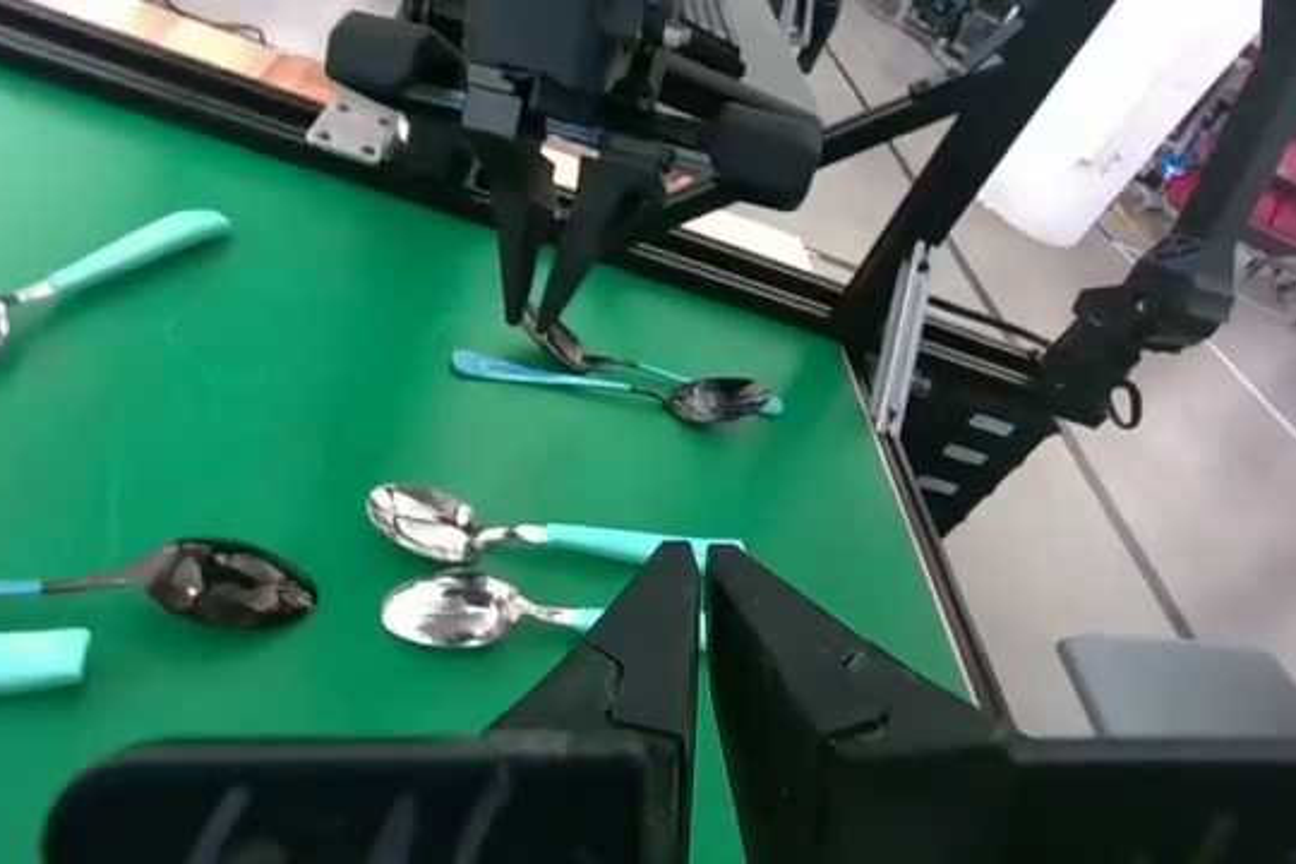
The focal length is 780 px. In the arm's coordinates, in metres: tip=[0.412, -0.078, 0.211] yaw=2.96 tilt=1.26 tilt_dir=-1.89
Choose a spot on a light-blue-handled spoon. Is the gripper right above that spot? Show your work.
Light-blue-handled spoon: pixel (418, 514)
Where the gripper would land: below the image
Gap right in the image ≈ -0.036 m
Gap up in the image ≈ 0.175 m
Image right, in the arm's axes = (cos(yaw), sin(yaw)) = (cos(2.96), sin(2.96)) = (-0.984, 0.181)
Image up, in the arm's axes = (-sin(yaw), cos(yaw)) = (-0.181, -0.984)
Move = gap right × image right + gap up × image up = -0.036 × (-0.984, 0.181) + 0.175 × (-0.181, -0.984) = (0.004, -0.179) m
New position = tip + move = (0.412, -0.078) + (0.004, -0.179) = (0.416, -0.257) m
Length of the move = √(0.004² + (-0.179)²) = 0.179 m
Lined up (within 0.02 m)? 0.179 ≥ 0.02, so no
